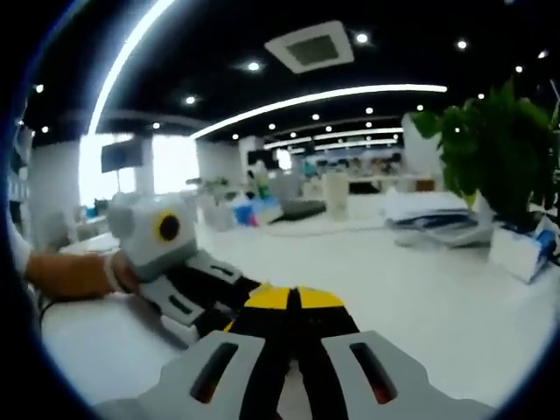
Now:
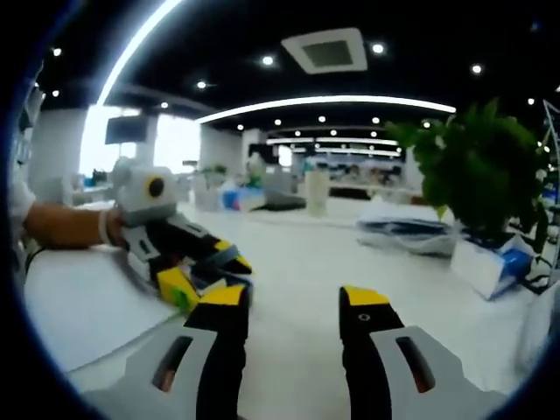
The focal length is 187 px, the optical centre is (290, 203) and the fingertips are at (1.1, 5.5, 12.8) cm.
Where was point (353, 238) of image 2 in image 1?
[389, 240]
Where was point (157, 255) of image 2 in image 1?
[201, 312]
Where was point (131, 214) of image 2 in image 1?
[144, 267]
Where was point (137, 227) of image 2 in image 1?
[157, 278]
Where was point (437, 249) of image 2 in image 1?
[474, 240]
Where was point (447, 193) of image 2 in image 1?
[479, 182]
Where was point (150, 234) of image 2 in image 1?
[175, 284]
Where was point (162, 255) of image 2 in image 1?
[206, 310]
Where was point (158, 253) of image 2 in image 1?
[201, 309]
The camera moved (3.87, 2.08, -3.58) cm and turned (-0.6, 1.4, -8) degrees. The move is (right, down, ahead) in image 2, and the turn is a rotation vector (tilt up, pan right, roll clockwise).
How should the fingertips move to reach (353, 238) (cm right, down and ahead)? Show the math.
Match in image 1: (389, 240)
Lens distortion: too large to triangulate
Estimated depth ≈ 35.1 cm
Right of the camera ≈ 12.4 cm
Down from the camera ≈ 6.9 cm
Offset = (right, down, depth) - fingertips = (12.4, 6.9, 35.1) - (1.1, 5.5, 12.8) = (11.3, 1.4, 22.3) cm
If I closed now, would that point be between the fingertips? no
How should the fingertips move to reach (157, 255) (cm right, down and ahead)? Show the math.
Match in image 1: (201, 312)
Lens distortion: too large to triangulate
Estimated depth ≈ 13.6 cm
Right of the camera ≈ -12.3 cm
Down from the camera ≈ 4.8 cm
Offset = (right, down, depth) - fingertips = (-12.3, 4.8, 13.6) - (1.1, 5.5, 12.8) = (-13.4, -0.7, 0.8) cm
If I closed now, would that point be between the fingertips? no
